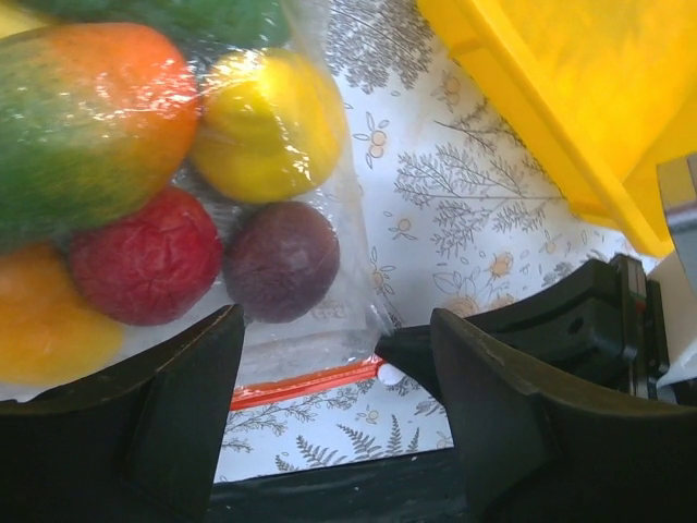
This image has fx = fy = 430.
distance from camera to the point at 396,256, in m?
The camera is 0.29 m from the point at 396,256.
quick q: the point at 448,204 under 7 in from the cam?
Nope
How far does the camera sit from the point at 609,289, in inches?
Around 7 in.
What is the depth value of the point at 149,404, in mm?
Somewhere near 77 mm.
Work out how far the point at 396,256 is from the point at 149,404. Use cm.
Roughly 22 cm.
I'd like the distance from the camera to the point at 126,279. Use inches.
Close to 7 in.
